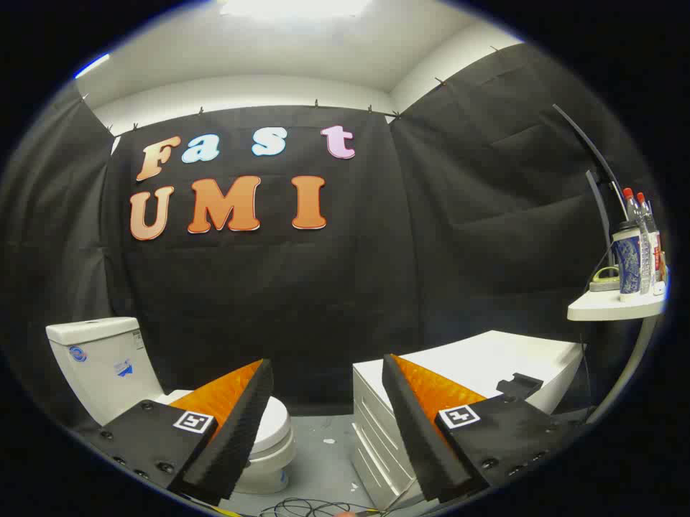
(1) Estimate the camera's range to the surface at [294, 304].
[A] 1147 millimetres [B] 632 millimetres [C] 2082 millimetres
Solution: [A] 1147 millimetres
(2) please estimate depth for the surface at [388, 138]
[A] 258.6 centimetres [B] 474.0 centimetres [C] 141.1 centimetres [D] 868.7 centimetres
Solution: [C] 141.1 centimetres
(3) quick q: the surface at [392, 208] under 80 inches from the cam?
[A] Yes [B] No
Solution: [A] Yes
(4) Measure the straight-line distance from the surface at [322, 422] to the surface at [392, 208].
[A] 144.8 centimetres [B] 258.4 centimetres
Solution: [A] 144.8 centimetres
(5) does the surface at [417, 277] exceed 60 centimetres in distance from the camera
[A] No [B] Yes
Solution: [B] Yes
